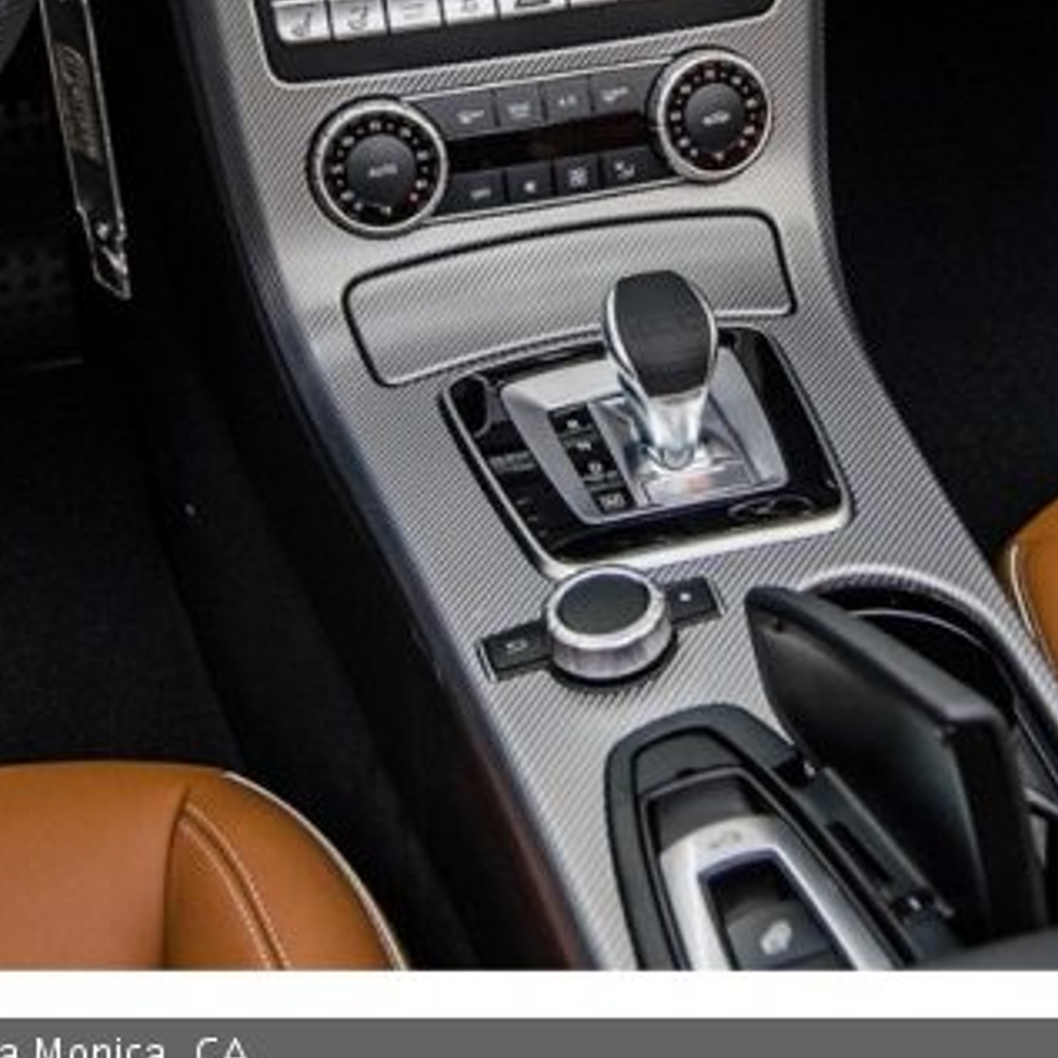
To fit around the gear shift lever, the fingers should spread 4 cm.
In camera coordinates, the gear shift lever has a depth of 116 cm.
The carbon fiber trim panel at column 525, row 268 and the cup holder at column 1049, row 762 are 31 cm apart.
